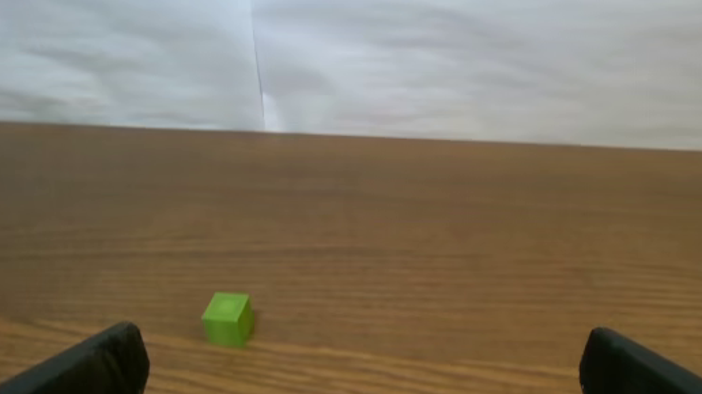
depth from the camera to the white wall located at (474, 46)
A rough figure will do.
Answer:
0.57 meters
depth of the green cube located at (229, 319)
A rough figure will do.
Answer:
0.30 meters
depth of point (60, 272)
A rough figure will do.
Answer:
0.40 meters
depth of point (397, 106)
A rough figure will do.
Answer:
0.62 meters
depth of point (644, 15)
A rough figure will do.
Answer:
0.52 meters
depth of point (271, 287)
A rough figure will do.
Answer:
0.37 meters
